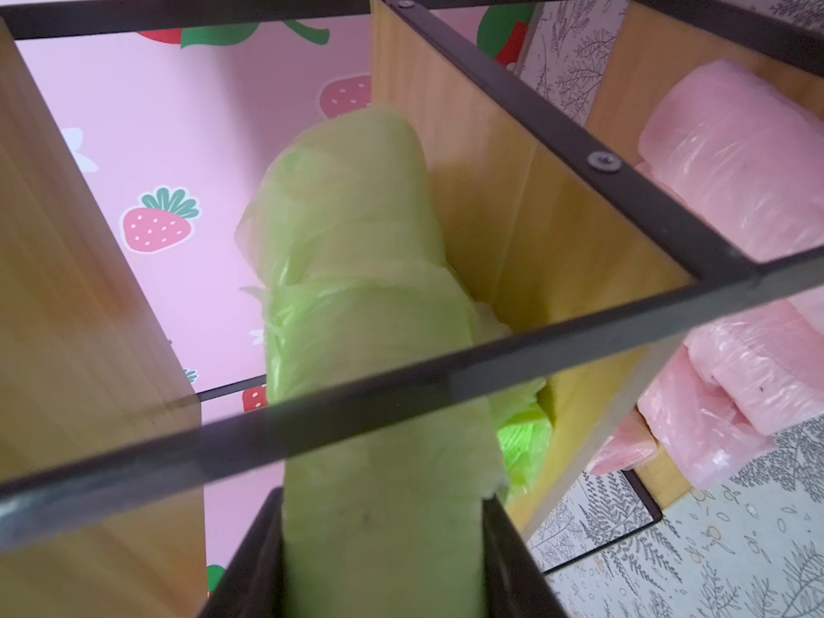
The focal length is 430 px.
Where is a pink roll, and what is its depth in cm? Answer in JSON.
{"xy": [702, 430], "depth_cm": 21.2}
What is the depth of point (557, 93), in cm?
35.3
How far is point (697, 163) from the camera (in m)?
0.20
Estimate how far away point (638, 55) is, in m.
0.27
